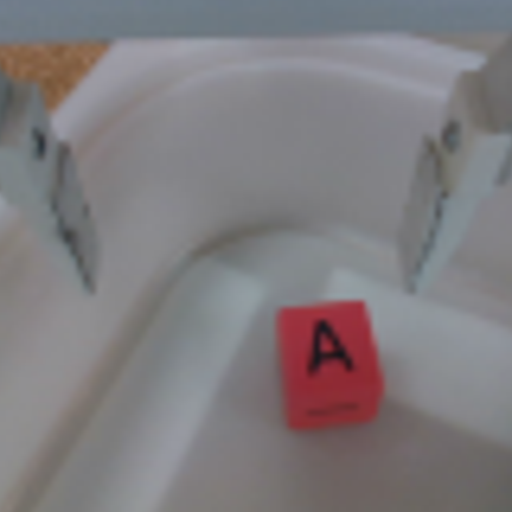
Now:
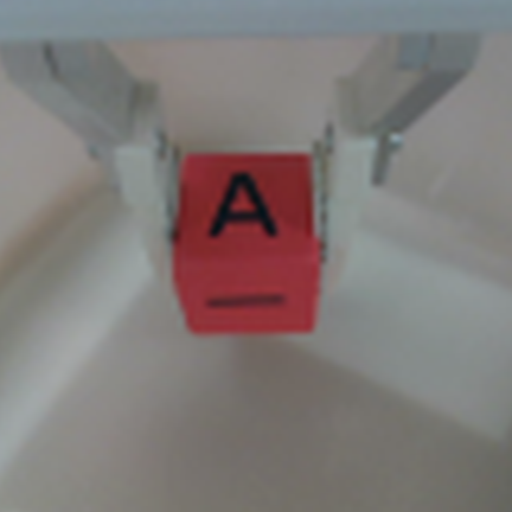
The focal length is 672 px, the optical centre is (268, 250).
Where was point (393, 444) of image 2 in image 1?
[444, 459]
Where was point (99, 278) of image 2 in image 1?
[204, 349]
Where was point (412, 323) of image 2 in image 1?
[444, 365]
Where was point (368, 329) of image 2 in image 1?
[413, 373]
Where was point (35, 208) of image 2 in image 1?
[143, 295]
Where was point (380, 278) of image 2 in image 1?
[415, 331]
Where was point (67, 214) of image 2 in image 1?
[165, 296]
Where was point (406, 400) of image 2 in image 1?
[448, 425]
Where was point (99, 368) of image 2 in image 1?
[222, 421]
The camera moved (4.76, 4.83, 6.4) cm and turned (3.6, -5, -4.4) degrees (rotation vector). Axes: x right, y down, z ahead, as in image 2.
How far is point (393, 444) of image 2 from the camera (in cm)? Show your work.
Match in image 1: (444, 459)
Lens distortion: small
Corrected for the turn = (444, 459) rotated by (-3.6, 5, 4.4) degrees = (494, 529)
Disparity in x = 494 - 393 = 101 px
Pixels from centre = 494 - 268 = 226 px
Depth = (focal length * move right - pixels from centre * move ahead) / disparity = (672 * 4.76 - 226 * 6.4) / 101 = (3198.72 - 1446.4) / 101 = 1752.32 / 101 = 17.3 cm
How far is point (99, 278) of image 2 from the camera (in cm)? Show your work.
Match in image 1: (204, 349)
Lens distortion: small
Corrected for the turn = (204, 349) rotated by (-3.6, 5, 4.4) degrees = (253, 389)
Disparity in x = 253 - 99 = 154 px
Pixels from centre = 253 - 268 = -15 px
Depth = (focal length * move right - pixels from centre * move ahead) / disparity = (672 * 4.76 - (-15) * 6.4) / 154 = (3198.72 - (-96)) / 154 = 3294.72 / 154 = 21.4 cm
